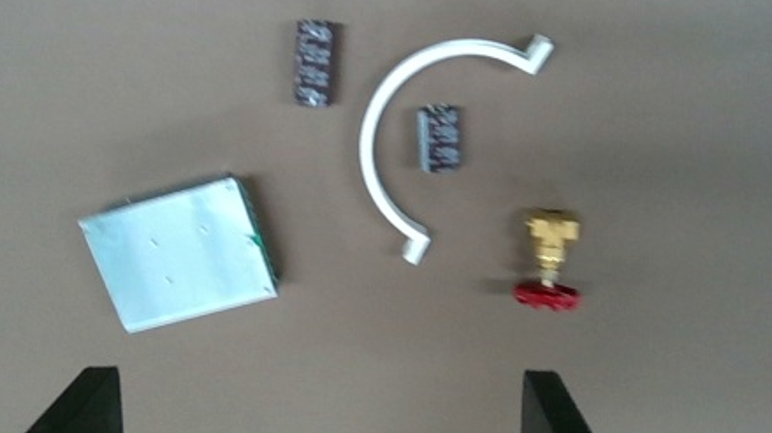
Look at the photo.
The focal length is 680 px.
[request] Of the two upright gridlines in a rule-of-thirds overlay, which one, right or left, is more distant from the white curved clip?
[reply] left
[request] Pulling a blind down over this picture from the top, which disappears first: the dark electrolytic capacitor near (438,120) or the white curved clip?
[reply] the white curved clip
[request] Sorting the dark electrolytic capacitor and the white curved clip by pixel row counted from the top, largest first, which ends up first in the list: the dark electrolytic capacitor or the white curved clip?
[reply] the dark electrolytic capacitor
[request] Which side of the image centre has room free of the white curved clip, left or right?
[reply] left
